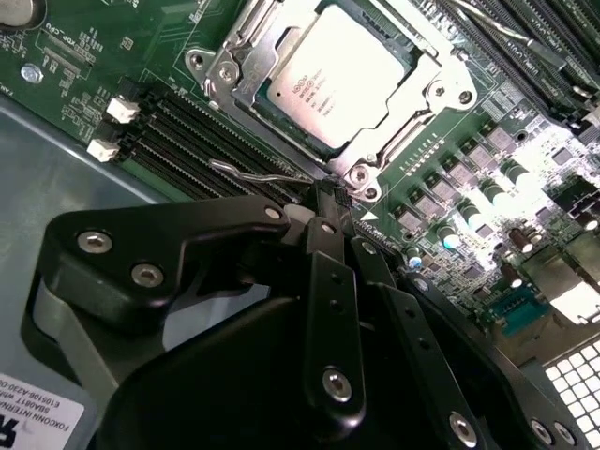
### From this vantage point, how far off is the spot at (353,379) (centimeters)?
6.7 cm

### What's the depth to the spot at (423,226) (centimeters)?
18.3 cm

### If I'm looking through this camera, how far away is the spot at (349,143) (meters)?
0.156 m

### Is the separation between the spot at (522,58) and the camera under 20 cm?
yes

